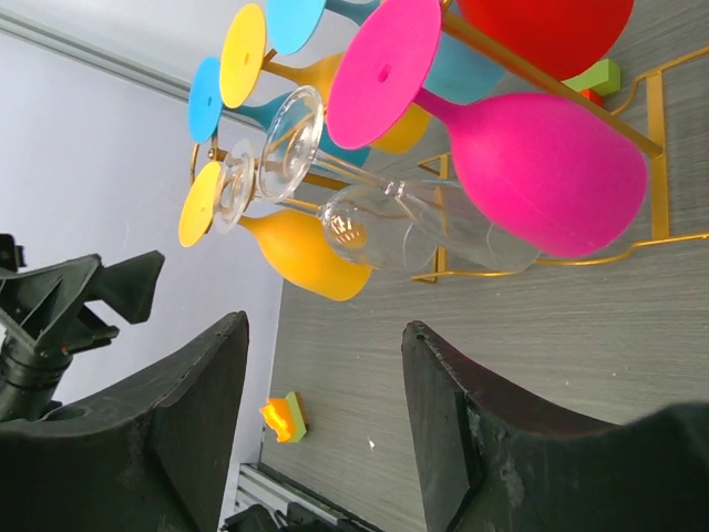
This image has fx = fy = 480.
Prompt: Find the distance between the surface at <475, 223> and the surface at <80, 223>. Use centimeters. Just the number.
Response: 74.6

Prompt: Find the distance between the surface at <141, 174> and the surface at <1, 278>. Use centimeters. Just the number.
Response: 56.8

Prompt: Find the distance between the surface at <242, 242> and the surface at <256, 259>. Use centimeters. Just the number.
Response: 5.0

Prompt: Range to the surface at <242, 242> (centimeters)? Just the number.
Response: 101.1

